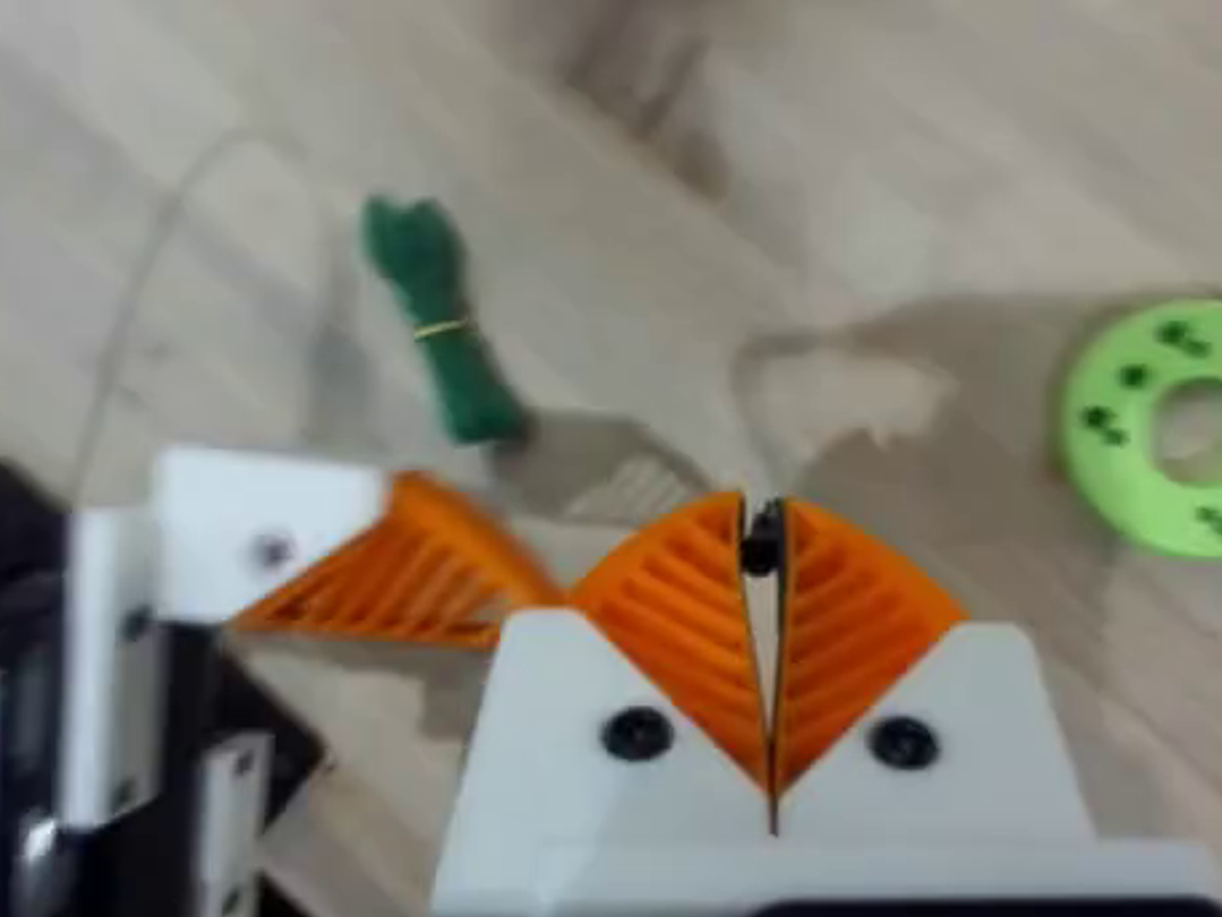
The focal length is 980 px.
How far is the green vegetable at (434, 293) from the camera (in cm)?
36.4
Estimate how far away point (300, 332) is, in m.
0.404
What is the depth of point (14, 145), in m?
0.416
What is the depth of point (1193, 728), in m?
0.365
